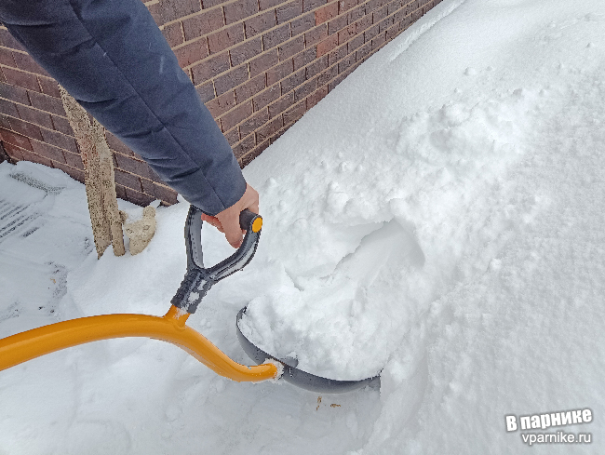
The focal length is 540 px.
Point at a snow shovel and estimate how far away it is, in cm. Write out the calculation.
Position in the image: (228, 267)
Edges: (185, 224), (327, 392)
Size in pixels = sqrt((327 - 185)**2 + (392 - 224)**2) = 220 px
True size ~ 60.4 cm
Depth = focal length * true size / size in pixels = 540 * 60.4 / 220 = 148.3 cm
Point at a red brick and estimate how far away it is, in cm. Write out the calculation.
Position in the image: (203, 23)
Edges: (183, 32), (221, 15)
Size in pixels = sqrt((221 - 183)**2 + (32 - 15)**2) = 42 px
True size ~ 15.8 cm
Depth = focal length * true size / size in pixels = 540 * 15.8 / 42 = 203.1 cm
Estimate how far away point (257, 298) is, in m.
1.962
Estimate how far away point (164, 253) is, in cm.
214.3
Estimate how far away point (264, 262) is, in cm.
205.9
